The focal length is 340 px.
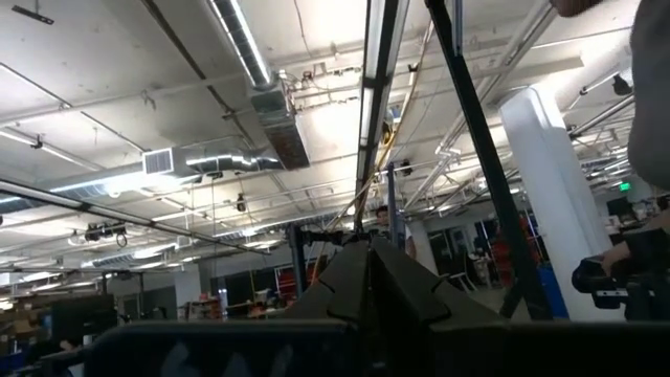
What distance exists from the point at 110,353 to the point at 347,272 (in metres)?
0.050

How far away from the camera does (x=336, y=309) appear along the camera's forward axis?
0.062m

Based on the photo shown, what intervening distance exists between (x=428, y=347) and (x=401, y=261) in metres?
0.031

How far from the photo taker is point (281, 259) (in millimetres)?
4696

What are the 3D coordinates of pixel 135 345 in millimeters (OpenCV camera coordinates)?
(-22, 16, 36)

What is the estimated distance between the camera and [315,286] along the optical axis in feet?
0.234

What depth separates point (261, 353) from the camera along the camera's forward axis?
1.41 inches

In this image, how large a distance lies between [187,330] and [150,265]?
5.587 metres

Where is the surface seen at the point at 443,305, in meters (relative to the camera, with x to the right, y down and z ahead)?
(0.020, 0.021, 0.064)

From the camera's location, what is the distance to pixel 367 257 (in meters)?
0.089

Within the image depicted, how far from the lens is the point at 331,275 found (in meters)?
0.076

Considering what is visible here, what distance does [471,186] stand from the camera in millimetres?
4730

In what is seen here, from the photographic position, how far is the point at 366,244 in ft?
0.328

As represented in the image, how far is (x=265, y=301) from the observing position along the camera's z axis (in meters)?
4.267

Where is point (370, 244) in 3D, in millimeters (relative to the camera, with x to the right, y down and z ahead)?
(9, 15, 100)
